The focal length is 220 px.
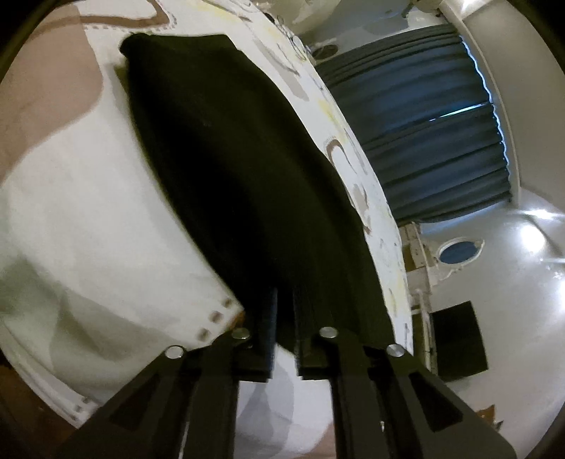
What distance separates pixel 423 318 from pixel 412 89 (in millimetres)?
2813

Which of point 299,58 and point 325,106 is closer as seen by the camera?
point 325,106

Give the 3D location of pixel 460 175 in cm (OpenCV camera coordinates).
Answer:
(266.8, -90.9, 237.1)

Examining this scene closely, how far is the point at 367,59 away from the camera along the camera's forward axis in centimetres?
199.1

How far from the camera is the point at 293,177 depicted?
0.167m

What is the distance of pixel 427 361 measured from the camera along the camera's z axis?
4.417 ft

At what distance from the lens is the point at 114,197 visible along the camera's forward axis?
63 millimetres

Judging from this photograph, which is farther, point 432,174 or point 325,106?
point 432,174

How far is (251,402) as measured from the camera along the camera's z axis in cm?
8.2

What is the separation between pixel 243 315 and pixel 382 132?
312.8 cm

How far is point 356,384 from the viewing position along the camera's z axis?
0.163ft

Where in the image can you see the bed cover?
(88, 212)

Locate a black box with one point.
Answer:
(459,339)

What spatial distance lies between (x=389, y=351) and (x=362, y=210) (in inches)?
18.95

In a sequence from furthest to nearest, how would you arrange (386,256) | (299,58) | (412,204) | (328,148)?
(412,204), (299,58), (386,256), (328,148)

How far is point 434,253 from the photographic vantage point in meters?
2.614

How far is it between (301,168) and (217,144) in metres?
0.096

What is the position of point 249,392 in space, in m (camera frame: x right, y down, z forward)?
(-0.017, 0.076, 0.084)

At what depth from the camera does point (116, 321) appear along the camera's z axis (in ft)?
0.168
